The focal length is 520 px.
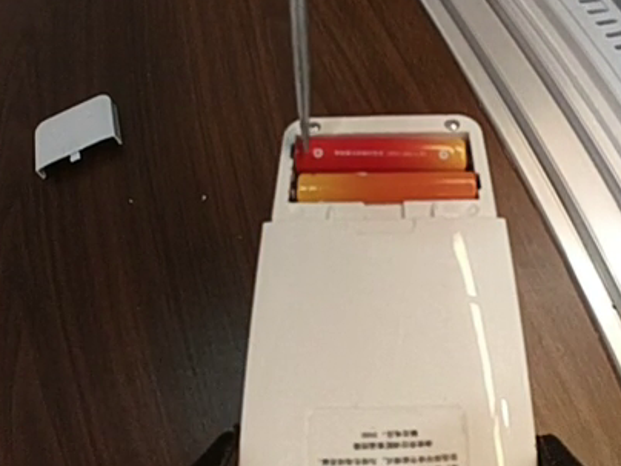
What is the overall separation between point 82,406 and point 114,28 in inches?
9.67

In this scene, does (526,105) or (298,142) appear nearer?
(298,142)

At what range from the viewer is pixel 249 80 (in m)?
0.289

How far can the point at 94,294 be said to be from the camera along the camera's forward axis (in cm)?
24.9

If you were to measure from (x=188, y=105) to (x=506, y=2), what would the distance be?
0.683 feet

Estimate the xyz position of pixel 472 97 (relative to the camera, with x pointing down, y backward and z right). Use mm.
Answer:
(-74, -265, 88)

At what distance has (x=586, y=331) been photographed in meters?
0.208

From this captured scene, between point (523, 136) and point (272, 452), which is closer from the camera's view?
point (272, 452)

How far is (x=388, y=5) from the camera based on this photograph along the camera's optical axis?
0.989ft

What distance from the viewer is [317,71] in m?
0.286

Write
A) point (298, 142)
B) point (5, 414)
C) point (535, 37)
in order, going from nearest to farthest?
point (298, 142) → point (5, 414) → point (535, 37)

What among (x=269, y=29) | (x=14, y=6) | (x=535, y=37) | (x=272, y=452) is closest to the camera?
(x=272, y=452)

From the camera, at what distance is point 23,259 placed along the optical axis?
263mm

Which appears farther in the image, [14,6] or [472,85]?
[14,6]

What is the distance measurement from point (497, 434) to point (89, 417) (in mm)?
203

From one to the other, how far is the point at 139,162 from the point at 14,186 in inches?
3.46

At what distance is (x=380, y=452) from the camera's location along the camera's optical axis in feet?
0.280

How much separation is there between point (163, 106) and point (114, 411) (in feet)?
0.556

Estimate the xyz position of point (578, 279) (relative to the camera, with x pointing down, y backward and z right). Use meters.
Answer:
(0.023, -0.218, 0.124)

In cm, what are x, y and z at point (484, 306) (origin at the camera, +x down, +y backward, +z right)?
(1.5, -9.8, 3.4)

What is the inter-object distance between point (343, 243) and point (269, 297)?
1.9 cm

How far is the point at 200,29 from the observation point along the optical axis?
31.3cm

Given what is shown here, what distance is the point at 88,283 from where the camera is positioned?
0.825ft
